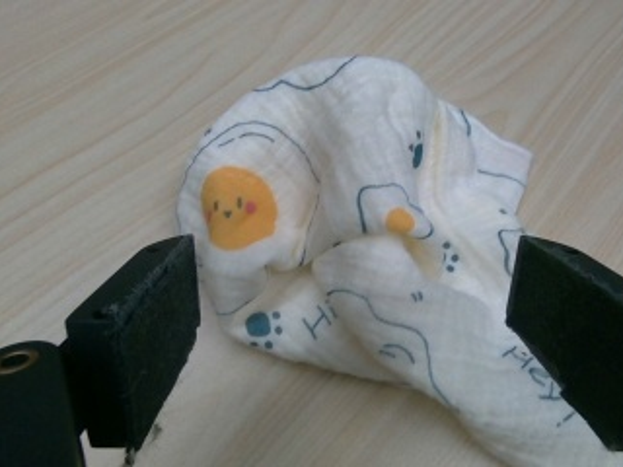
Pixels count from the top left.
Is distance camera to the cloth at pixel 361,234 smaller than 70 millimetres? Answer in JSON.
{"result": false}

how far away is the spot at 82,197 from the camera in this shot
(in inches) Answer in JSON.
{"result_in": 7.6}

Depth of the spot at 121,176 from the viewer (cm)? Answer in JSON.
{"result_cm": 19.9}

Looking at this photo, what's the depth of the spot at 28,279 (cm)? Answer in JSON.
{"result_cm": 17.6}

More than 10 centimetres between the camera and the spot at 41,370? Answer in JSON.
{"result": false}

